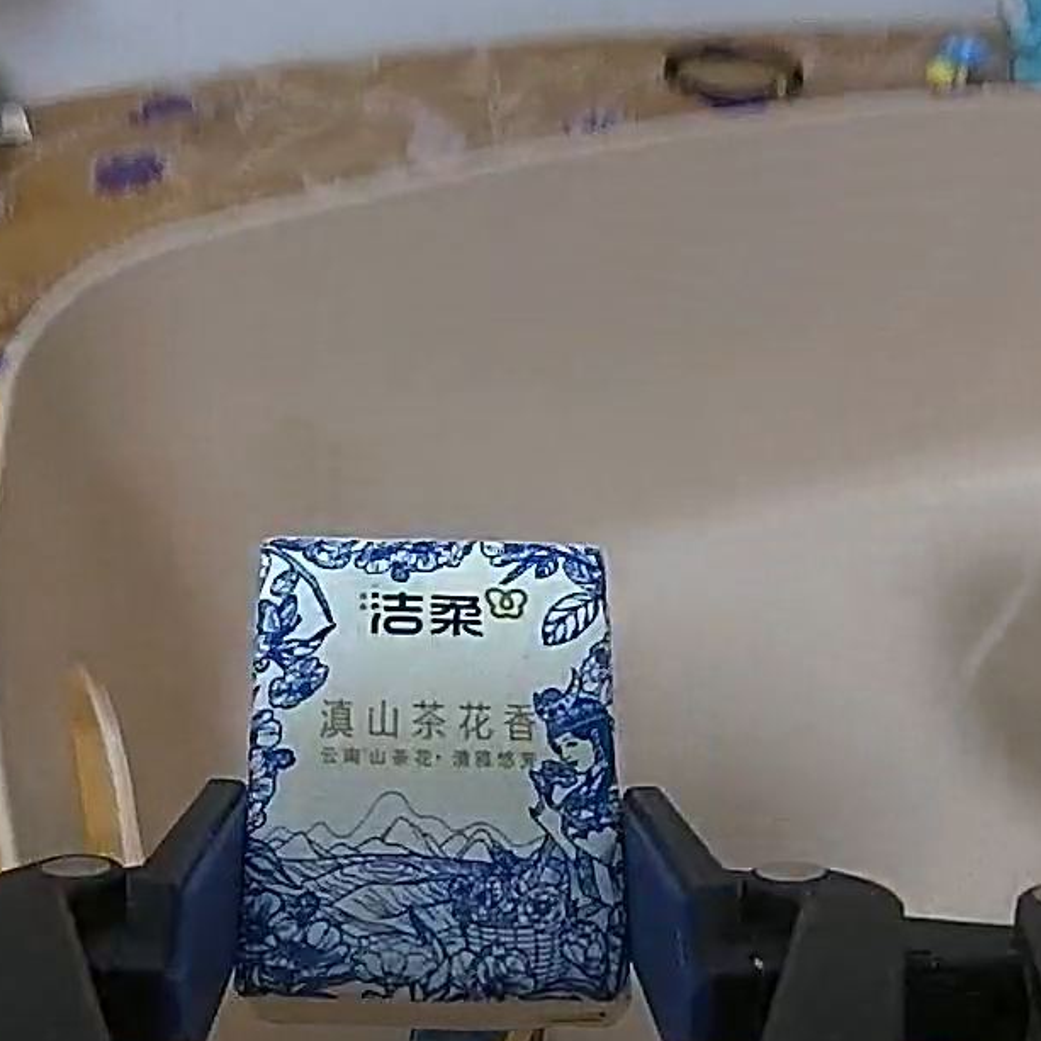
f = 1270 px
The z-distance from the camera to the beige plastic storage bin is 0.302 m.
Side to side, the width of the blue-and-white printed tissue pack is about 0.042 m.
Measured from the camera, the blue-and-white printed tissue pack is 0.144 m away.
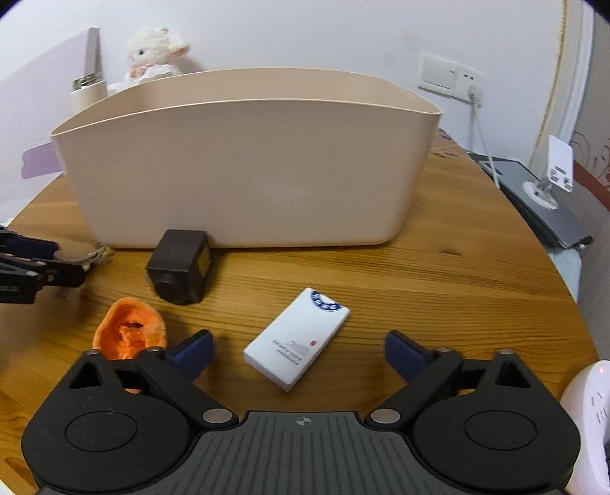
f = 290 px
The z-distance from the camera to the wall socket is 0.480 m.
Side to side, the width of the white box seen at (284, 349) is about 0.032 m.
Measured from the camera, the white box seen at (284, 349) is 0.149 m away.
